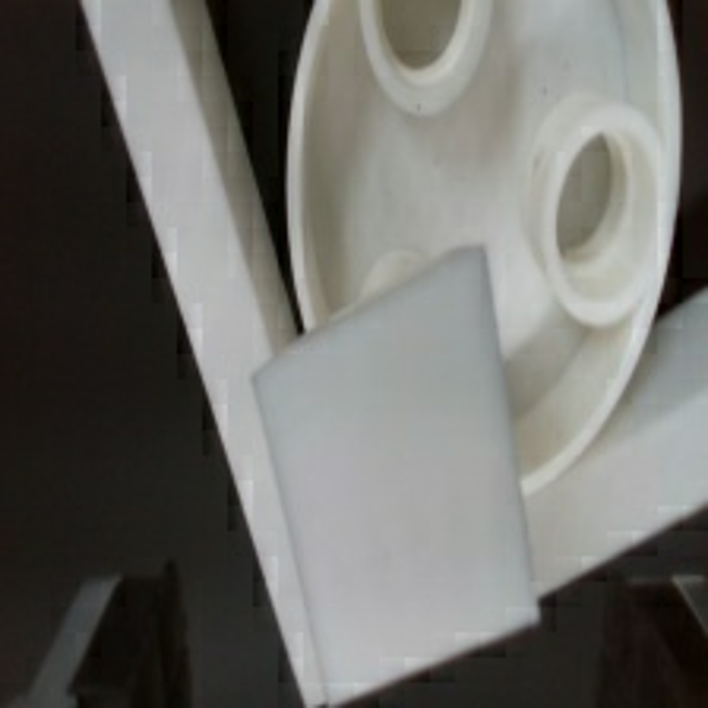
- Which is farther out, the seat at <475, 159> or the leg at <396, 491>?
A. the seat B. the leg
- A
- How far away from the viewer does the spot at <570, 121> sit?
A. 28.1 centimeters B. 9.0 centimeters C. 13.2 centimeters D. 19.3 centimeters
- C
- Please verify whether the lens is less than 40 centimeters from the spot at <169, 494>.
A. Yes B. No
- A
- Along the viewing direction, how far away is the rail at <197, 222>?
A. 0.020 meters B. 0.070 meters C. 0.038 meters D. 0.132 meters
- D
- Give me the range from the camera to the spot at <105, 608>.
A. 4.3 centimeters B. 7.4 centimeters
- B
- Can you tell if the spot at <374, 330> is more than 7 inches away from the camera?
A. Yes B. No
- B
